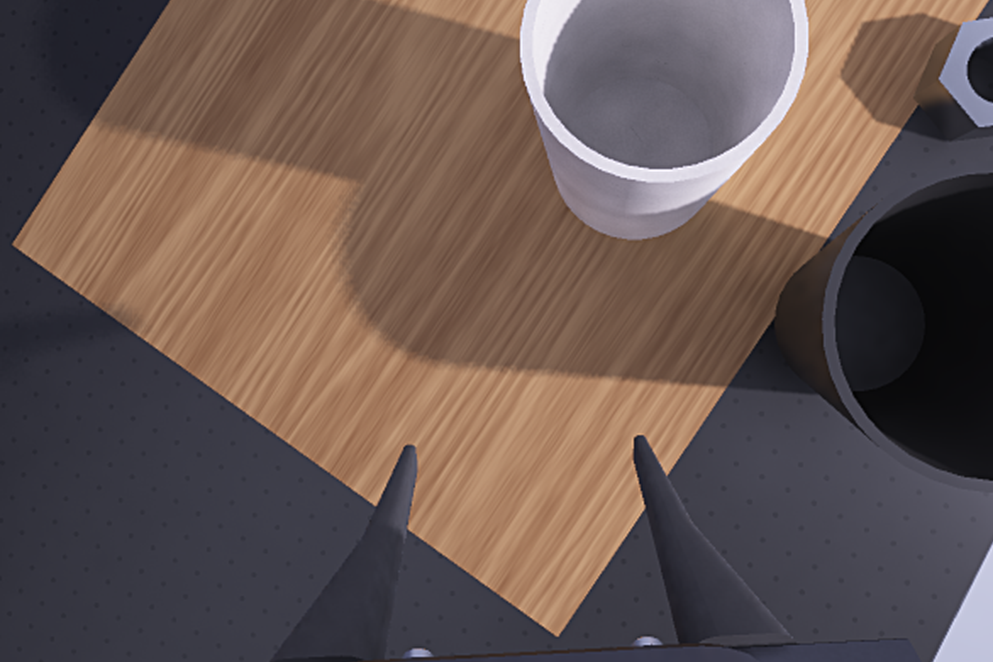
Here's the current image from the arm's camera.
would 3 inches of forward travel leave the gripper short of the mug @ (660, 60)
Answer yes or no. yes
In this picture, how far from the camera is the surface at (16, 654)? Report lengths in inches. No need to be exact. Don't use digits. eleven inches
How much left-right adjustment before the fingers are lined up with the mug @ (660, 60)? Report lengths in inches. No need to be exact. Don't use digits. right: two inches
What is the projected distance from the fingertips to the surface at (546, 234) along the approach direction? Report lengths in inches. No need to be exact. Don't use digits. five inches
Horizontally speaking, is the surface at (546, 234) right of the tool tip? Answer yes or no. yes
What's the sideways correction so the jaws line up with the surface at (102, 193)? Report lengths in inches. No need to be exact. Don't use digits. left: seven inches
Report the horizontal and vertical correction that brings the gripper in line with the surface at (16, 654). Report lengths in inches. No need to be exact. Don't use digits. left: nine inches, then down: six inches
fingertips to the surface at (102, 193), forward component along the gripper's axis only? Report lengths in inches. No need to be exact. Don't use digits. six inches
